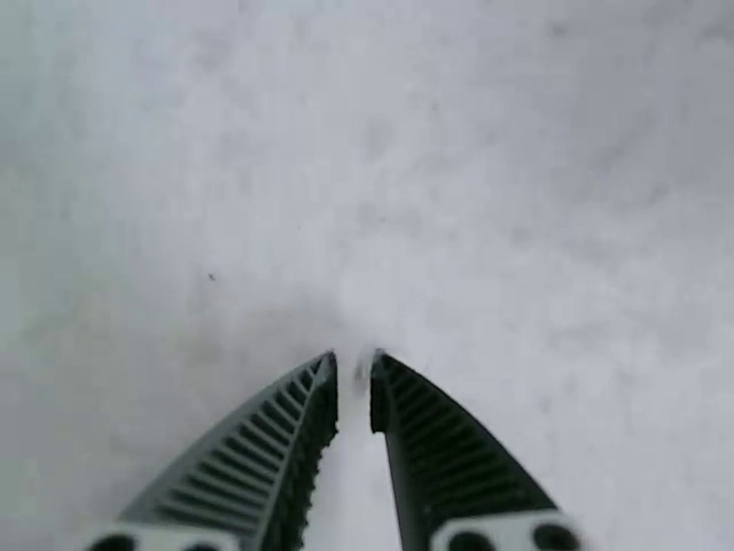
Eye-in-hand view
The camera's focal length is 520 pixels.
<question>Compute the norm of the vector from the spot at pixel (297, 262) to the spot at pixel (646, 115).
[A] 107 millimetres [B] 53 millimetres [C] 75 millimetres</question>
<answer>A</answer>
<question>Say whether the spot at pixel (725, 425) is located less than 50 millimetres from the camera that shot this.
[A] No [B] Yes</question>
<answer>A</answer>
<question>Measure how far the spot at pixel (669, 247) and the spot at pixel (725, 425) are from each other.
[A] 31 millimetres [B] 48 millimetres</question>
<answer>B</answer>
